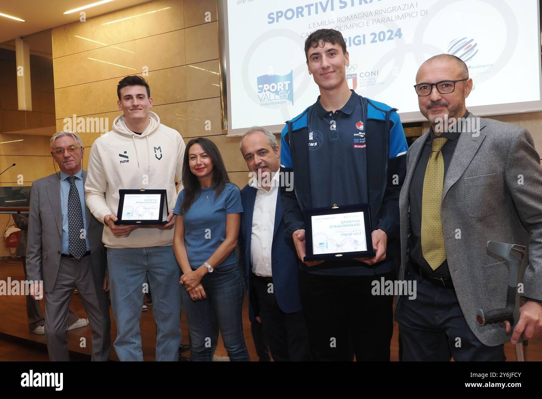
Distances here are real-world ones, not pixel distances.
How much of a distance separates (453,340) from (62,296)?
246cm

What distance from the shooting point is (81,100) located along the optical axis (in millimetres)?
6375

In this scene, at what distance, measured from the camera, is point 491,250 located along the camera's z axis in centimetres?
140

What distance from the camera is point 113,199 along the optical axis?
2.45 m

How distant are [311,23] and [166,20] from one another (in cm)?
238

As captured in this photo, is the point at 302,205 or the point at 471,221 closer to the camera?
the point at 471,221

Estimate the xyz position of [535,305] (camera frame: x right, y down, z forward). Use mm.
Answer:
(915, 366, 1348)

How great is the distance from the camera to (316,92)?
430 cm

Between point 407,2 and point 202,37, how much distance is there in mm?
2694

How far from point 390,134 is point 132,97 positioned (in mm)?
1610

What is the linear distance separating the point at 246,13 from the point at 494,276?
412cm

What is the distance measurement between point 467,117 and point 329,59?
2.05 feet

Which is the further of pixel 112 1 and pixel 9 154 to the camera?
pixel 9 154

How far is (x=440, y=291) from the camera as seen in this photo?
1514 mm

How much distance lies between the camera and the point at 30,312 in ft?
11.8

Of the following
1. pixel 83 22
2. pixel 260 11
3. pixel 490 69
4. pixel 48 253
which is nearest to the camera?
pixel 48 253

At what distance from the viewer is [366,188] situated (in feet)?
5.53

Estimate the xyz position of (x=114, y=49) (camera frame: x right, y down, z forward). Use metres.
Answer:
(-2.40, -2.31, 5.99)

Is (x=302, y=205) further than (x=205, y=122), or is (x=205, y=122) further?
(x=205, y=122)

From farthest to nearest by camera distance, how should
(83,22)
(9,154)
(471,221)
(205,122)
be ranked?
(9,154)
(83,22)
(205,122)
(471,221)

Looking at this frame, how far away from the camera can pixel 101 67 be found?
20.1 feet

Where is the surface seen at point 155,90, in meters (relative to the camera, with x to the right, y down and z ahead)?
(-1.68, -1.58, 5.65)

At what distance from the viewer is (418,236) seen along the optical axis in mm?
1569
